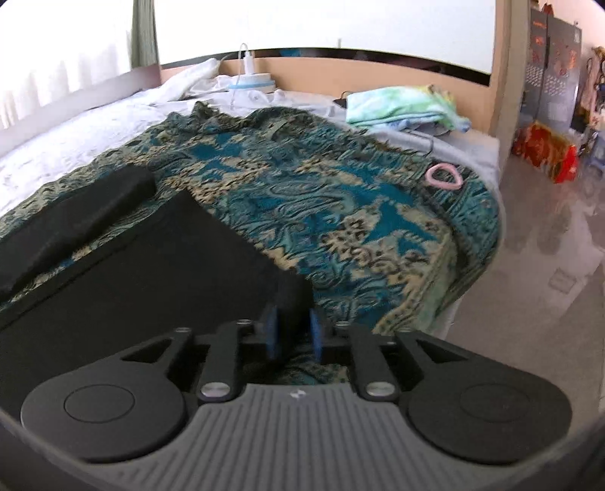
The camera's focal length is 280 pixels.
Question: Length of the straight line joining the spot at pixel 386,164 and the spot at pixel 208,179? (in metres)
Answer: About 0.216 metres.

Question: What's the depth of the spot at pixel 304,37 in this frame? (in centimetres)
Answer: 64.8 centimetres.

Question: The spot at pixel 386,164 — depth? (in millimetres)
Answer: I'd estimate 332 millimetres.

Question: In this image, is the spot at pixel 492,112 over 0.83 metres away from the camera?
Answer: no

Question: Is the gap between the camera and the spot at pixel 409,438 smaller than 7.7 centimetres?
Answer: yes

